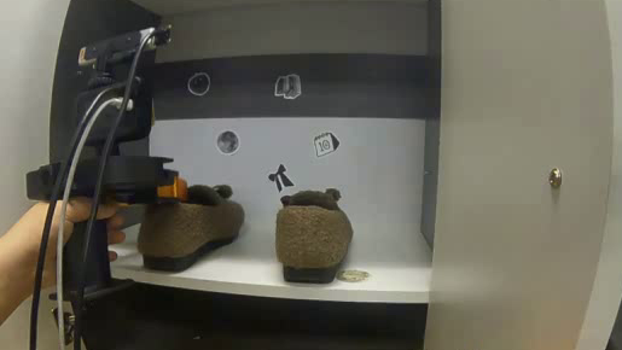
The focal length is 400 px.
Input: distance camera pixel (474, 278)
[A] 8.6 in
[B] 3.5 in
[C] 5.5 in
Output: [A]
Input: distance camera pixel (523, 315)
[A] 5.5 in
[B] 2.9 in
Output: [A]
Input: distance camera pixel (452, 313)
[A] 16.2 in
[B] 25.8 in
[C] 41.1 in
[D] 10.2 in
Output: [D]
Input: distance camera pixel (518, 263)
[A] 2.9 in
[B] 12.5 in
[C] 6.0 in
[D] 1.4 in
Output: [C]
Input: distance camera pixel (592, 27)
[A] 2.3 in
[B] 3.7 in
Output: [B]
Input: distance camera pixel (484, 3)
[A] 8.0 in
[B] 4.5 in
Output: [A]
